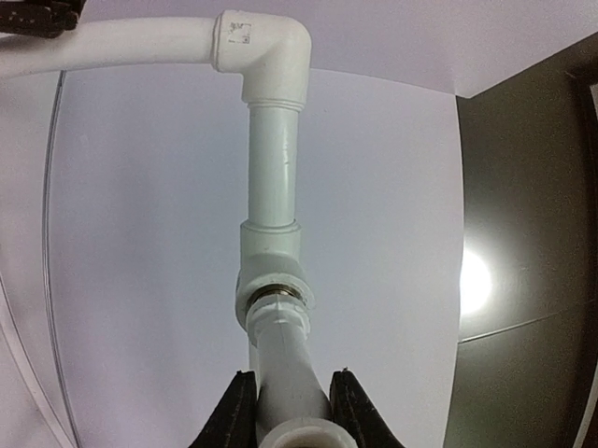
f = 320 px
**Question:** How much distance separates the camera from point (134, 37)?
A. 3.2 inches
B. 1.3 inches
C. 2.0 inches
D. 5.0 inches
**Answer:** D. 5.0 inches

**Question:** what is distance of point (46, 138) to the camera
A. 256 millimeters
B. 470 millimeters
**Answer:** B. 470 millimeters

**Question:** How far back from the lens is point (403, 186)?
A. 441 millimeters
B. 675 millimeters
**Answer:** B. 675 millimeters

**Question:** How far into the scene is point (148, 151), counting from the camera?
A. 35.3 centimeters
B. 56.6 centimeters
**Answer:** B. 56.6 centimeters

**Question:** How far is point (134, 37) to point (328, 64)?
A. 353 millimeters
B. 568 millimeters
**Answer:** B. 568 millimeters

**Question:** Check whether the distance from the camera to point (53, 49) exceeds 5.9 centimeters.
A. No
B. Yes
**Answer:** B. Yes

